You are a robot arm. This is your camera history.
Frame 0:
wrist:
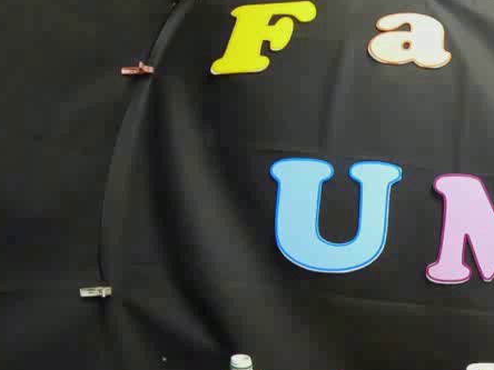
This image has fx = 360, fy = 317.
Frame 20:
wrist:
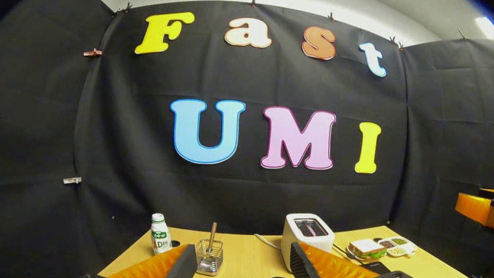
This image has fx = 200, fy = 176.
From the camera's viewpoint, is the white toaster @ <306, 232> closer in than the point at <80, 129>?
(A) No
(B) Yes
B
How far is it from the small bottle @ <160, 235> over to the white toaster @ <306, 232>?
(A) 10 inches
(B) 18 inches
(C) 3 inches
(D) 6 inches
B
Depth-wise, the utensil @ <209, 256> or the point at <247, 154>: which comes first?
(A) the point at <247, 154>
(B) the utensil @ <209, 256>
B
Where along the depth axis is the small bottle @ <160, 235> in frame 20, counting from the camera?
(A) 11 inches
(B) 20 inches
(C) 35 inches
B
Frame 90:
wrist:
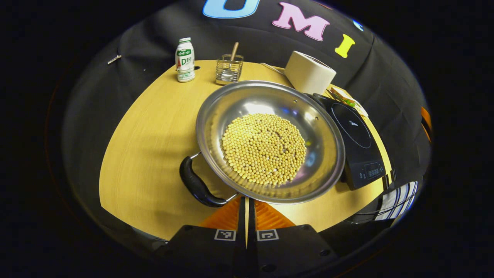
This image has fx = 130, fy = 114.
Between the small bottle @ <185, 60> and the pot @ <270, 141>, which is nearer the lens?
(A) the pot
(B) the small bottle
A
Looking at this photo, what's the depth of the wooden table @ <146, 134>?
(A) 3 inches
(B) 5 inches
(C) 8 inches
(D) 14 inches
C
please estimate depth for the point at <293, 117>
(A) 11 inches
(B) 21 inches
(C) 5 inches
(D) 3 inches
A
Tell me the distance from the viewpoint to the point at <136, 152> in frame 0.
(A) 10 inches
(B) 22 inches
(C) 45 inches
C
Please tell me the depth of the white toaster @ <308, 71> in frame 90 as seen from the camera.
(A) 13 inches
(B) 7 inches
A
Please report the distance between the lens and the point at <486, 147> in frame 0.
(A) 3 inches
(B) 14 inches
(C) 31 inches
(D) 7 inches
C
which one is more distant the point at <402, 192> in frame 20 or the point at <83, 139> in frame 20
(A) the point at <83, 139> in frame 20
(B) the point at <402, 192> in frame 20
B
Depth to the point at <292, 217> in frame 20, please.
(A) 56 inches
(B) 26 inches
B
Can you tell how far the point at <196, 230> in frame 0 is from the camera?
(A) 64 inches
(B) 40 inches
B
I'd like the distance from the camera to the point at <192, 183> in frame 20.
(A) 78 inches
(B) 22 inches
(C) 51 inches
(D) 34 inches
D
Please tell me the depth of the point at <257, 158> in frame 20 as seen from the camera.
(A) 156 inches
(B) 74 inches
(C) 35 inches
C
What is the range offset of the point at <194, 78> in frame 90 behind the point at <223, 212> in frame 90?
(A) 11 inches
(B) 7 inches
A
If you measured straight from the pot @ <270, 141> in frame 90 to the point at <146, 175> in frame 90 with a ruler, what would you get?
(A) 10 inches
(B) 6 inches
A
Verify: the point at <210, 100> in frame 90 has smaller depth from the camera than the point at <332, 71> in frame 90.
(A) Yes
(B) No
A
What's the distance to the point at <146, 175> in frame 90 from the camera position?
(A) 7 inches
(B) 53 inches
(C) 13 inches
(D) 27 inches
A
